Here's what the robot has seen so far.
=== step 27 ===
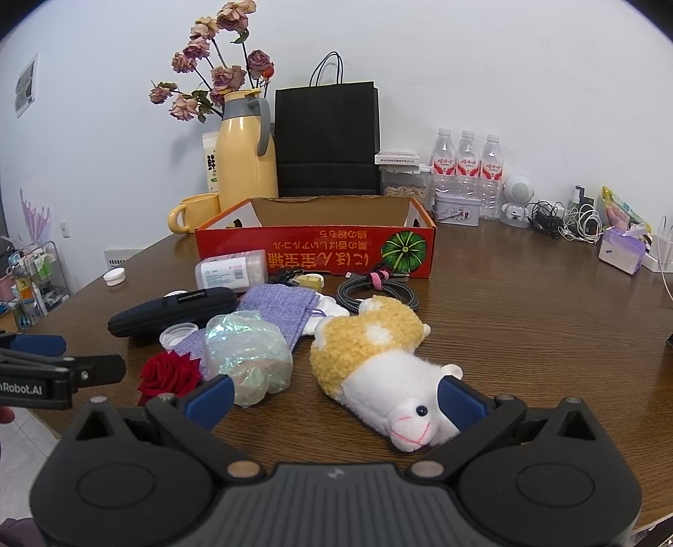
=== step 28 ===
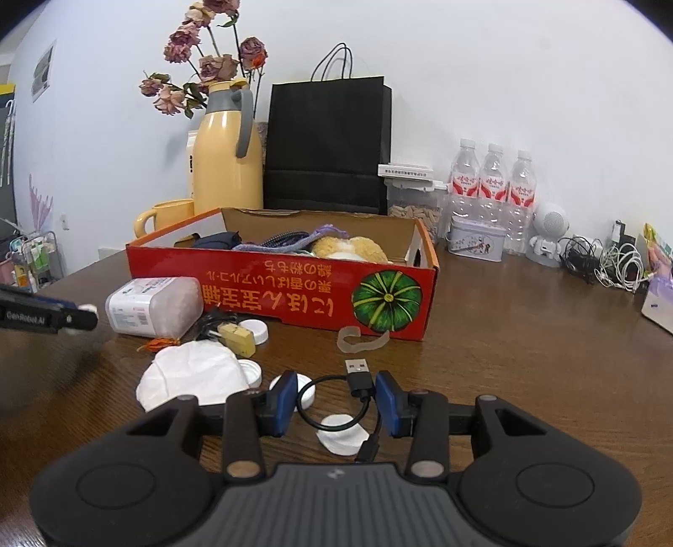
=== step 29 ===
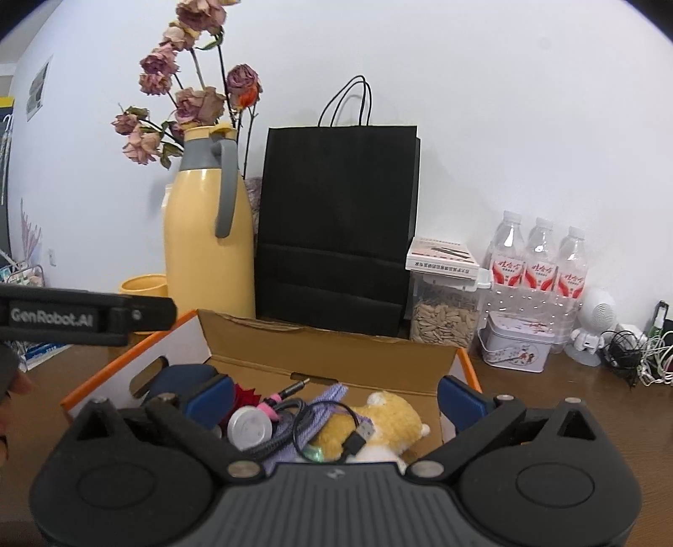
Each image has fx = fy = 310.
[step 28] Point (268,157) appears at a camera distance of 61.3 centimetres.
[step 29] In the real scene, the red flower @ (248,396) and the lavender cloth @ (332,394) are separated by 9.8 centimetres, point to point.
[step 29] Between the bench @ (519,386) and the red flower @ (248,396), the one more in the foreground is the red flower.
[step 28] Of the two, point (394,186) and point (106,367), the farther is point (394,186).
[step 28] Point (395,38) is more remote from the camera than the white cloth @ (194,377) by 30.9 centimetres.
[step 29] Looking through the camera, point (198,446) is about 6.2 centimetres away.
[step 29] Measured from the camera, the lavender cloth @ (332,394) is 23.9 centimetres away.
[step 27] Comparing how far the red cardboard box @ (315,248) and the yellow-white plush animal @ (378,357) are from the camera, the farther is the red cardboard box.
